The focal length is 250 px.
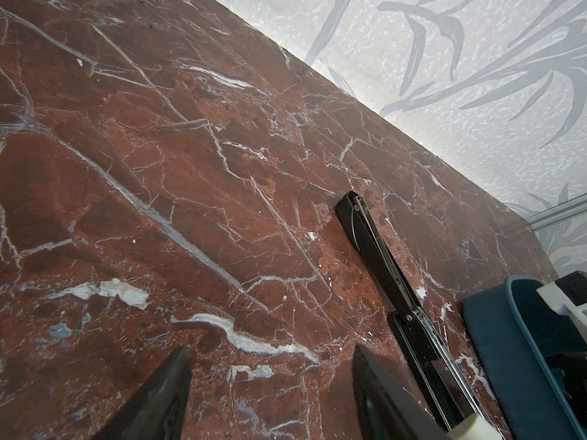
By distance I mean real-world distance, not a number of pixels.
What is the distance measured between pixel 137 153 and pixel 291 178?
16.8 cm

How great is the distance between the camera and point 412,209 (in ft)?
1.434

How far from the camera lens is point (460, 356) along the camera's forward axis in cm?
32.4

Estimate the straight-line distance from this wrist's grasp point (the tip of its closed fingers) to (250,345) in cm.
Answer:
10.7

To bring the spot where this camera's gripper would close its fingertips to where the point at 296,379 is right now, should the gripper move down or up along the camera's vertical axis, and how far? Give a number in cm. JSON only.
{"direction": "down", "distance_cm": 6.8}

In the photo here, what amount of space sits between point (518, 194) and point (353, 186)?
2.179 feet

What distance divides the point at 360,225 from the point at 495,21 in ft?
1.504

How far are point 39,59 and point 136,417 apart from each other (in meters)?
0.292

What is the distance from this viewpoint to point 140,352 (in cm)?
15.0

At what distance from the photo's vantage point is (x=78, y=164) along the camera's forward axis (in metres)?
0.177

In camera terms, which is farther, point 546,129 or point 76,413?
point 546,129

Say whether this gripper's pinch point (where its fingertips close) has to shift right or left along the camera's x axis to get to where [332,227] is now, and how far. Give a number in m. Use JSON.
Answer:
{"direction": "right", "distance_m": 0.055}

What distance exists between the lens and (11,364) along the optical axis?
11.7 cm

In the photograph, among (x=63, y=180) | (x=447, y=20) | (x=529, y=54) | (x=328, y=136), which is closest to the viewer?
(x=63, y=180)

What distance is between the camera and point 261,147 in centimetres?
30.1

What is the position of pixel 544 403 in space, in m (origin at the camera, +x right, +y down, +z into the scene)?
(0.256, 0.176, 0.281)

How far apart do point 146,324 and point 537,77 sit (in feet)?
2.488

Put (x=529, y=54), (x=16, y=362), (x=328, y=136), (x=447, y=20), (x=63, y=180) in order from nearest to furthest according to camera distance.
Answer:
1. (x=16, y=362)
2. (x=63, y=180)
3. (x=328, y=136)
4. (x=447, y=20)
5. (x=529, y=54)

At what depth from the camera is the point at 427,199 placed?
48.5 cm

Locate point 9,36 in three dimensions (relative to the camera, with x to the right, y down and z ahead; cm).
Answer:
(-24.7, -15.0, 19.1)

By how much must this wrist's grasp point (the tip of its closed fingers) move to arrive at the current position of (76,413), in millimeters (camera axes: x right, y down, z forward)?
(-107, 47, 29)

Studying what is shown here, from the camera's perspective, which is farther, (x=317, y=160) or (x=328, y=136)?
(x=328, y=136)

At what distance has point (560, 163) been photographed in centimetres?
67.4

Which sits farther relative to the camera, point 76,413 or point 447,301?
point 447,301

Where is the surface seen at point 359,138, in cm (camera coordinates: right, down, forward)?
(11.6, -13.7, 45.4)

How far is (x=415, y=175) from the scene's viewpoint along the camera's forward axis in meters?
0.510

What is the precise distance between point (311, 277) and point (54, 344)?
7.78 inches
